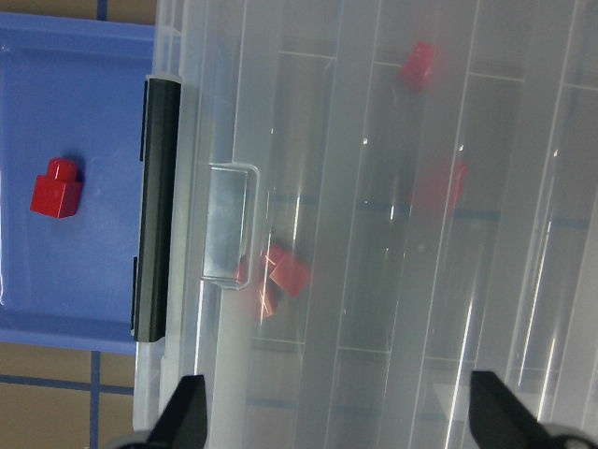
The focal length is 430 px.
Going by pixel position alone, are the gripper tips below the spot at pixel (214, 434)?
No
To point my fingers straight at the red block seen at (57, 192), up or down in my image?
Up
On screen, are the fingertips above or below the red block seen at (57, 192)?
Below
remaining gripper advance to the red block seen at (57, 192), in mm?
280 mm
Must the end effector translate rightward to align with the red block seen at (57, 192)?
No
